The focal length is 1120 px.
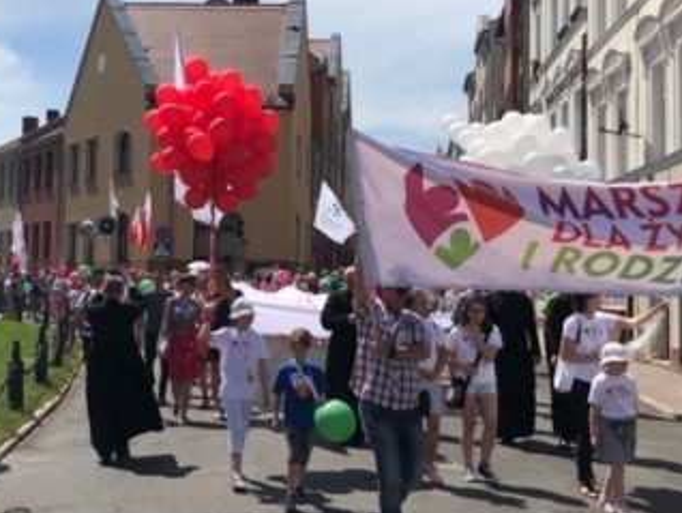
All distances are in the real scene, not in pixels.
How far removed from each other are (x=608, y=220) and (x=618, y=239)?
15 centimetres

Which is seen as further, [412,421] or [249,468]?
[249,468]

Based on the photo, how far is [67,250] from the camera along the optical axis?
155ft

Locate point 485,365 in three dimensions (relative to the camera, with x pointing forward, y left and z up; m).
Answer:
(10.21, -1.29, -0.98)

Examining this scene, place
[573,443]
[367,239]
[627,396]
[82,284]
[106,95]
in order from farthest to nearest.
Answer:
[106,95]
[82,284]
[573,443]
[627,396]
[367,239]

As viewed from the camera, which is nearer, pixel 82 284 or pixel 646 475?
pixel 646 475

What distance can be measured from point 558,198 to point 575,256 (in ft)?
1.34

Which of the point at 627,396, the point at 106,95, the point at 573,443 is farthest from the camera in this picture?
the point at 106,95

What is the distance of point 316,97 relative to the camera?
5181 centimetres

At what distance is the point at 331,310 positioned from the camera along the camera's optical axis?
11190 millimetres

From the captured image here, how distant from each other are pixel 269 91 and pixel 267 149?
1056 inches

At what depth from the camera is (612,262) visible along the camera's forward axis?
7.31 meters

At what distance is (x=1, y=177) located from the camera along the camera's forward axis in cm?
5953

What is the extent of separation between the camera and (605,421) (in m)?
8.56

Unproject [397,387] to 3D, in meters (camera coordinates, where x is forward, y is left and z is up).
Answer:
(7.23, -0.36, -0.83)

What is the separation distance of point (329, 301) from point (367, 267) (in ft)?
14.3

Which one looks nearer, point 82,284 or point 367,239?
point 367,239

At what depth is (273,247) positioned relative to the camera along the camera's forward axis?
134 feet

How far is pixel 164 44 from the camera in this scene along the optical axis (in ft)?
142

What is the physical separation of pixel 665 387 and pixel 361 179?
12941 millimetres

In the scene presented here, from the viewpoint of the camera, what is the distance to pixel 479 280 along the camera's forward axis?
7189 millimetres

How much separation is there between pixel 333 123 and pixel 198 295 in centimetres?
4386

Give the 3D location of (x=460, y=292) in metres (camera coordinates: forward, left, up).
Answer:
(12.18, -1.27, -0.39)
